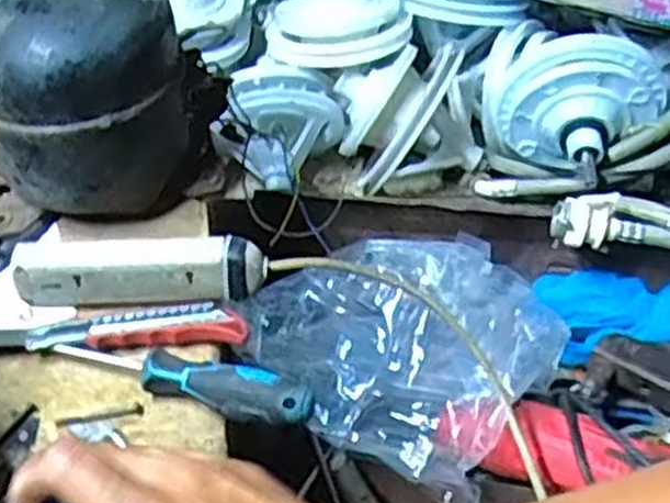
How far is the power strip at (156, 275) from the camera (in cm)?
62.2
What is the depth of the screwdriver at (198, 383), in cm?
56.8
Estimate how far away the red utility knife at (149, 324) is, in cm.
61.0
